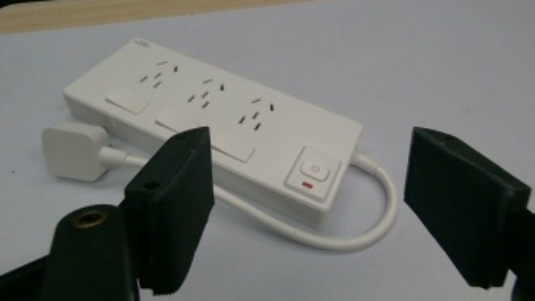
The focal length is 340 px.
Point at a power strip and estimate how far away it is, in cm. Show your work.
Location: (151, 94)
Edges: (85, 76), (343, 177)
Size in the image = sqrt((343 - 85)^2 + (177 - 76)^2) = 277 px
Physical size: about 20.8 cm
Distance from the camera = focal length * physical size / size in the image = 340 * 20.8 / 277 = 25.5 cm
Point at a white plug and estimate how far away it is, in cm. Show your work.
Location: (79, 154)
Edges: (88, 181), (96, 127)
Size in the image = sqrt((96 - 88)^2 + (181 - 127)^2) = 55 px
Physical size: about 3.6 cm
Distance from the camera = focal length * physical size / size in the image = 340 * 3.6 / 55 = 22.3 cm
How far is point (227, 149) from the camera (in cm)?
23.0
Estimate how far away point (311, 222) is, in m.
0.22
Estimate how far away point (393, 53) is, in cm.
36.5
